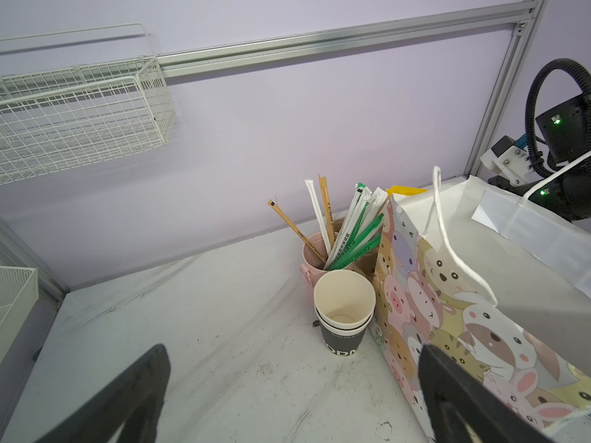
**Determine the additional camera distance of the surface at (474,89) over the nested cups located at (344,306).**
The surface at (474,89) is farther by 8.9 inches.

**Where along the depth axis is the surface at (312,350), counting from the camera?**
Roughly 17.2 inches from the viewpoint.

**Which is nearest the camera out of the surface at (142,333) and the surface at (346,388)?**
Looks like the surface at (346,388).

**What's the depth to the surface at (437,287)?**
I'd say 9.4 inches.

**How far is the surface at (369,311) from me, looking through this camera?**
I'd estimate 13.9 inches.

